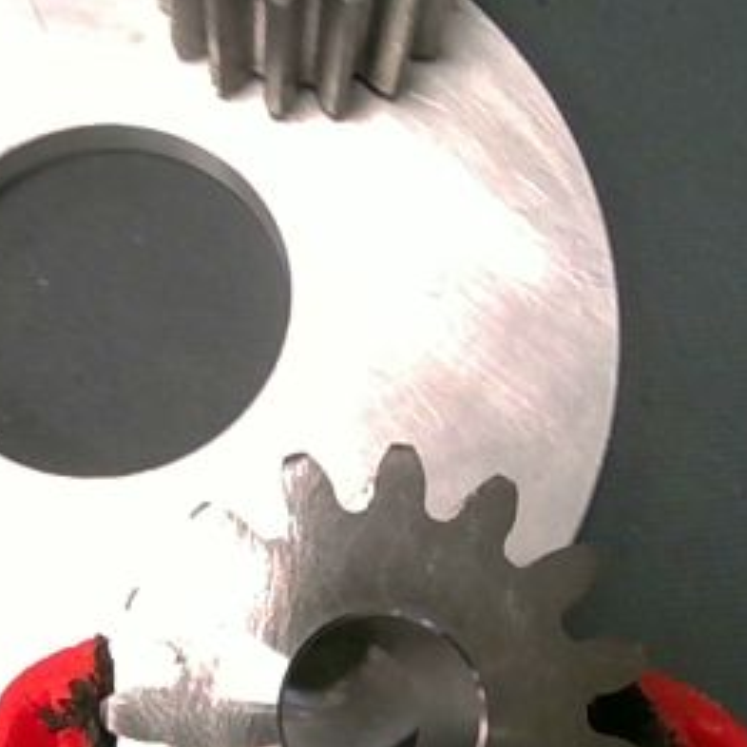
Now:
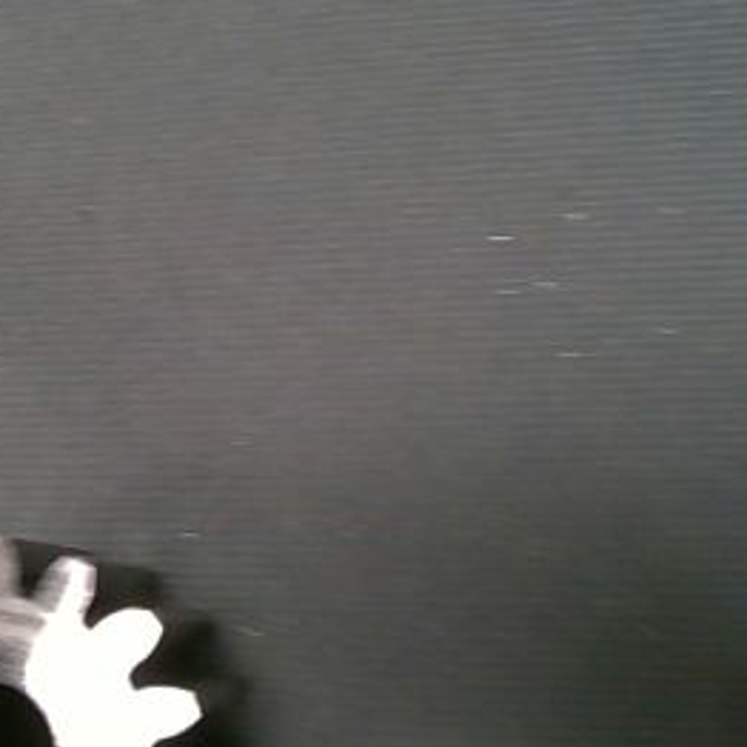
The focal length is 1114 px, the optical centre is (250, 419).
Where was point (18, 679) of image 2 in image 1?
moved
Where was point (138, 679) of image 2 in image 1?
on the gripper
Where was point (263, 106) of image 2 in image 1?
out of view
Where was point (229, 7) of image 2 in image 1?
out of view
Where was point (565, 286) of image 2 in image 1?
out of view
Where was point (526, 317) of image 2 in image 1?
out of view
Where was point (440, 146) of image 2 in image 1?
out of view
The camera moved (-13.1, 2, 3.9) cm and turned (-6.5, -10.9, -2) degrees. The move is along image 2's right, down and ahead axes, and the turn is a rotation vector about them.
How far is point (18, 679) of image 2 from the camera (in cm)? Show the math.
Same point in image 1: it moved, so can't triangulate
Depth ≈ 10.3 cm
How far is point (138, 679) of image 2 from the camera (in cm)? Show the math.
Same point in image 1: it moves with the camera, so can't triangulate
Depth ≈ 10.5 cm
